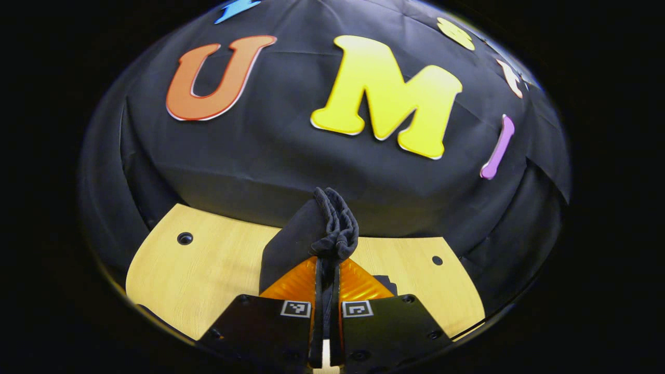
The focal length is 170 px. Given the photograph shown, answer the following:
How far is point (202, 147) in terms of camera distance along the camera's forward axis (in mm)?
320

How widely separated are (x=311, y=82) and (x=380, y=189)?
0.338m

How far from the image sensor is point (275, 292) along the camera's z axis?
79mm

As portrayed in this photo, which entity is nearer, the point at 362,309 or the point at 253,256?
the point at 362,309

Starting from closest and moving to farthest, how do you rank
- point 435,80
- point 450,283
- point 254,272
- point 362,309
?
point 362,309 → point 435,80 → point 254,272 → point 450,283

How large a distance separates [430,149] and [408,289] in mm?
488

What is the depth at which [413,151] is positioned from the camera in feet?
1.203

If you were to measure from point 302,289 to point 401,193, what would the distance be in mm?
414

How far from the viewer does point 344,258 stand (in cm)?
11.9

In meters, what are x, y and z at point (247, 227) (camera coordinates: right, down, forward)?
(-0.281, 0.140, 0.497)

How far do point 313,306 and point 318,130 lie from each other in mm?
343

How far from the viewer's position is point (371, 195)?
17.16 inches

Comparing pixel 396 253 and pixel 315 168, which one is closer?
pixel 315 168

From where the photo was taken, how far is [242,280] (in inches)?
12.72

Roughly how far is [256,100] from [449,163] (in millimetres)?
530

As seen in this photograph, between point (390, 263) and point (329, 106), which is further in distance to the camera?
point (390, 263)

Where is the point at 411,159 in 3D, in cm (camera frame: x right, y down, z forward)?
(20.6, -9.0, 38.4)

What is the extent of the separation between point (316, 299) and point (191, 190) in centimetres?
52.7

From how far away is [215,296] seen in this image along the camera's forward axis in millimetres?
244

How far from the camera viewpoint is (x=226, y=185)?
15.28 inches

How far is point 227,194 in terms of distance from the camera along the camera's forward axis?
1.333 feet

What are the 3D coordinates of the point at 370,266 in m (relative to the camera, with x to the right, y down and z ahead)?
(0.128, 0.277, 0.471)

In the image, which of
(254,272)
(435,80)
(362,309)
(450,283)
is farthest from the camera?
(450,283)
